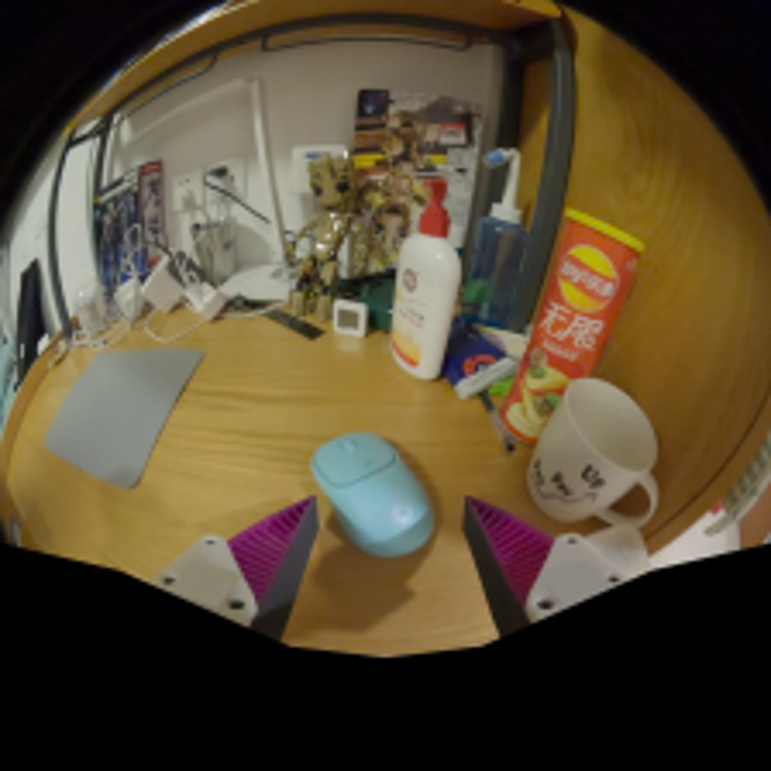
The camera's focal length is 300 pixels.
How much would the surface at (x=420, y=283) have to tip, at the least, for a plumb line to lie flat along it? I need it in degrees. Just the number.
1
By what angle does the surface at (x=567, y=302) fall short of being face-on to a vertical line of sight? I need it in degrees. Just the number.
90
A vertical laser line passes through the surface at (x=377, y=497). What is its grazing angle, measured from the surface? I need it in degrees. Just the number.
83
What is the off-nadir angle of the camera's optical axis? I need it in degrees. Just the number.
49
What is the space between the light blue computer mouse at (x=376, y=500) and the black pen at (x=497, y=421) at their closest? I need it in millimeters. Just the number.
107
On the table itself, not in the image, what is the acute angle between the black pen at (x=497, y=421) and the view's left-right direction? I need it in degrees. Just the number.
78
